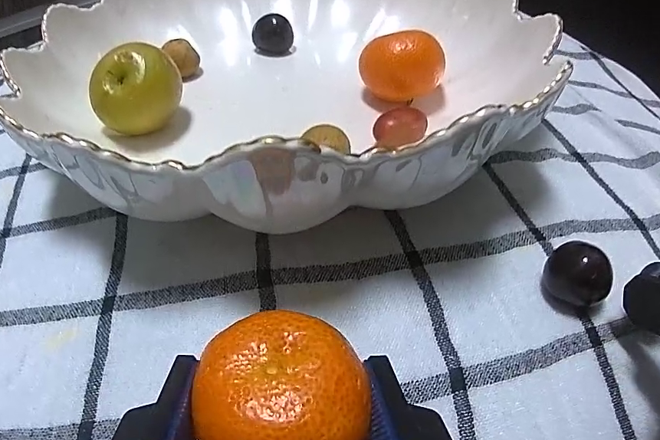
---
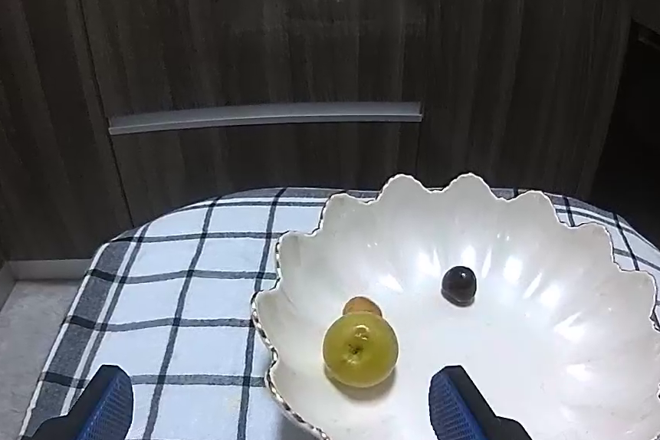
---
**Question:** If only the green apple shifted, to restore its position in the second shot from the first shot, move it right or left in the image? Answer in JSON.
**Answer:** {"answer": "right"}

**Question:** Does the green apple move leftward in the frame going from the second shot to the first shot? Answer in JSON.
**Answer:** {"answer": "yes"}

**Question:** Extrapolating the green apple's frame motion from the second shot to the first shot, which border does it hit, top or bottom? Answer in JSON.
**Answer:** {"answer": "top"}

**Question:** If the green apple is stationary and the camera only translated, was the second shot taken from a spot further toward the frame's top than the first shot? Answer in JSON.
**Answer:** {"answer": "yes"}

